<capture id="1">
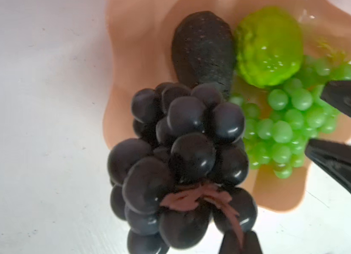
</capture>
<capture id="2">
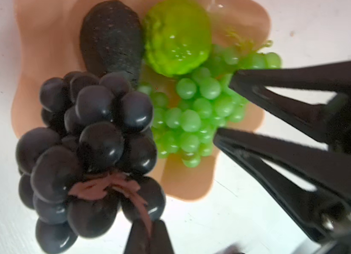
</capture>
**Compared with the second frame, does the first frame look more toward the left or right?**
Left.

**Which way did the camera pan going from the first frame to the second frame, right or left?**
Right.

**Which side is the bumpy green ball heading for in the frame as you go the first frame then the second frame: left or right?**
Left.

